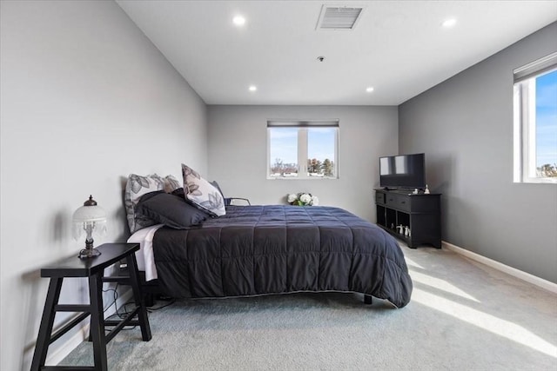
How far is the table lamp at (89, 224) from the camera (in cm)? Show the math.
Endpoints: (89, 196), (96, 256)
Physical span: about 35.3 cm
Span in the image = sqrt((96 - 89)^2 + (256 - 196)^2) = 60 px
Focal length: about 250 px
Distance = focal length * physical span / span in the image = 250 * 35.3 / 60 = 147.1 cm
